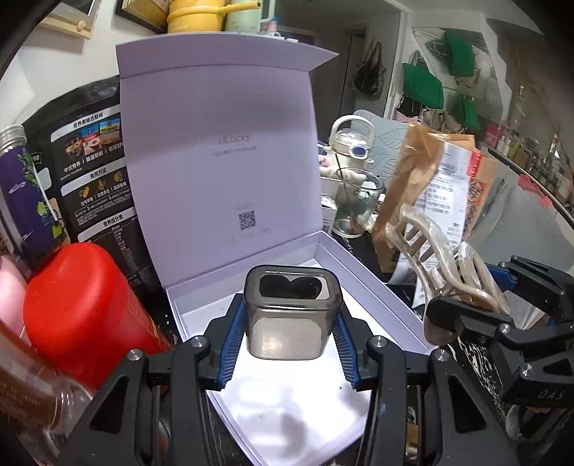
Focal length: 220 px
### how wide the smoky grey translucent square container at 292,312 is?
(A) 23 mm
(B) 39 mm
B

### farther from camera: the open white gift box at 373,283 or the box lid at 219,143?
(A) the box lid
(B) the open white gift box
B

### In three-dimensional space, how far apart are the box lid at 219,143 and the open white gift box at 373,283?
(A) 237 mm
(B) 144 mm
A

### Let me know the depth of the smoky grey translucent square container at 292,312.
(A) 30 mm
(B) 87 mm
(C) 43 mm
(D) 61 mm
B

